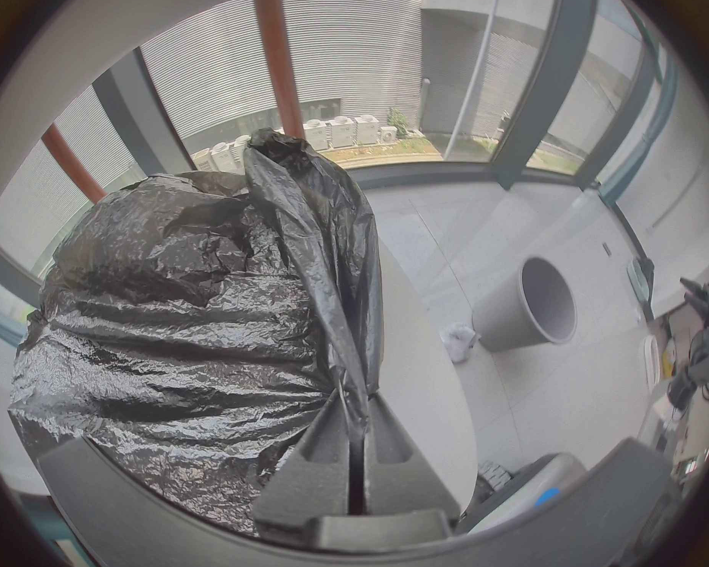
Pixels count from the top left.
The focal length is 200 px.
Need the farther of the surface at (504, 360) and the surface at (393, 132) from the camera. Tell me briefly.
The surface at (393, 132), I'd say.

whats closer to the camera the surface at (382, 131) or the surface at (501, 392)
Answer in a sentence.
That's the surface at (501, 392).

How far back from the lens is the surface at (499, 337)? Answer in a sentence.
I'd say 17.3 inches.

